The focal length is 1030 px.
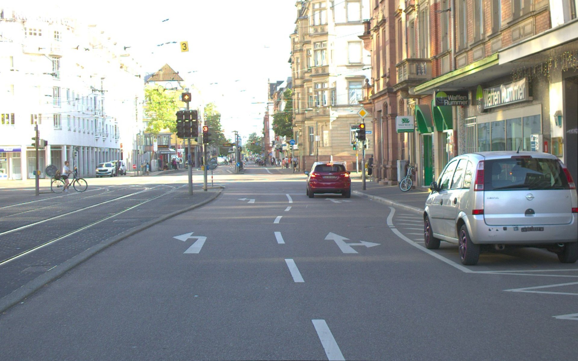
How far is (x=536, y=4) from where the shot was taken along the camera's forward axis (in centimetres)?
2690

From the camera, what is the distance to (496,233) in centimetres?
1428

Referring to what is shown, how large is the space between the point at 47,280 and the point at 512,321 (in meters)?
5.50

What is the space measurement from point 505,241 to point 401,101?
37193 mm

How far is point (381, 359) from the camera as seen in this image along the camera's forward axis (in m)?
7.86

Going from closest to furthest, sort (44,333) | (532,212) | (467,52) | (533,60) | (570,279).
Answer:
(44,333) → (570,279) → (532,212) → (533,60) → (467,52)

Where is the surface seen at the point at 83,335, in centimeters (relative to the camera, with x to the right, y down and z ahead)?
(-172, 134, 875)

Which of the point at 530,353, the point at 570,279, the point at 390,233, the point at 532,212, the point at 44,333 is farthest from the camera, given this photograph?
the point at 390,233

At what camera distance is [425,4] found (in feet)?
142

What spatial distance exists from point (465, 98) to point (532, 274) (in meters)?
20.3

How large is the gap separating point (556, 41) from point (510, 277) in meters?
8.84

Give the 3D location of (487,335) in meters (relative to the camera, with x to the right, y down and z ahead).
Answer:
(1.76, 1.39, 9.09)

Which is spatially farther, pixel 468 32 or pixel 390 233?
pixel 468 32

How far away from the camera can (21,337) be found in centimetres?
861

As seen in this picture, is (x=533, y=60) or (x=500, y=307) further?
(x=533, y=60)

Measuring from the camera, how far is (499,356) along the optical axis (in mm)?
8010

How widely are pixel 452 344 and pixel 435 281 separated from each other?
4.35m

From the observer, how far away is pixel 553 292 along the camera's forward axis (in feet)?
38.7

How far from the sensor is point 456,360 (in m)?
7.90

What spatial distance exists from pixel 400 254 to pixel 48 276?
20.2ft

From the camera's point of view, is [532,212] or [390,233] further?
[390,233]

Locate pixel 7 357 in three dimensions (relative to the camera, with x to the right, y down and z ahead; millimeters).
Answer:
(-2127, 1371, 7861)

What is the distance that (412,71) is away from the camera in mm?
42149
